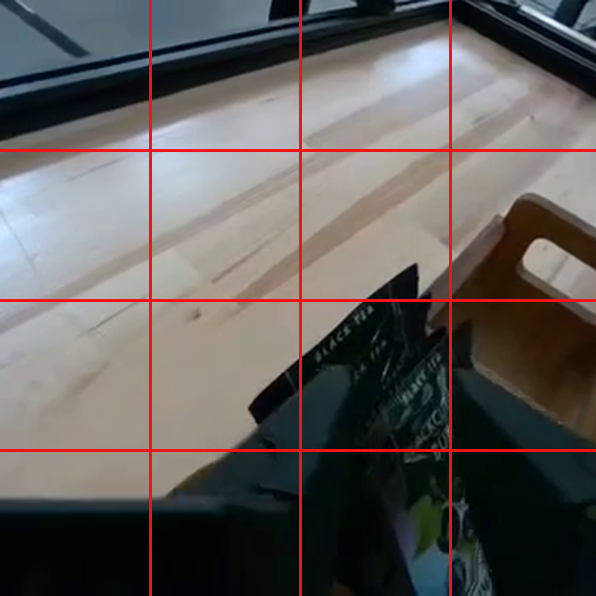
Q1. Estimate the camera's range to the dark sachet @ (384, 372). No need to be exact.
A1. About 0.12 m

